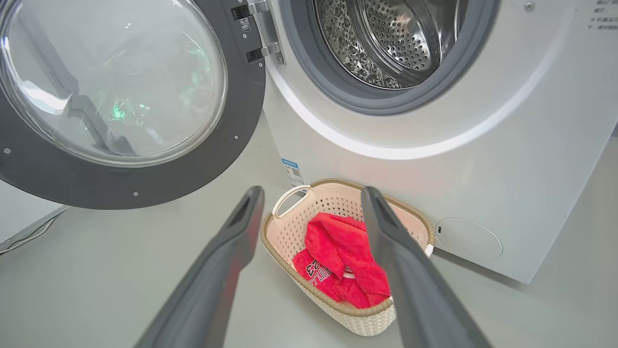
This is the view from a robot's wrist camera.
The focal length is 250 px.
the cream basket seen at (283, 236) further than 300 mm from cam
Yes.
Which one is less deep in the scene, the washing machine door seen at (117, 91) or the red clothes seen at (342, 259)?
The washing machine door.
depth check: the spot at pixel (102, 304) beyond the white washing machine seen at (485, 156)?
Yes.
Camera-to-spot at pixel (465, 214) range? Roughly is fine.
407 mm.
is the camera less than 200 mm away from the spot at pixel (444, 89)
No.
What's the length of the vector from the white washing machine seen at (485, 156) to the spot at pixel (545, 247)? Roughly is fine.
164 mm.
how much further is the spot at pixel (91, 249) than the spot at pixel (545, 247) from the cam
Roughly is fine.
438 mm.
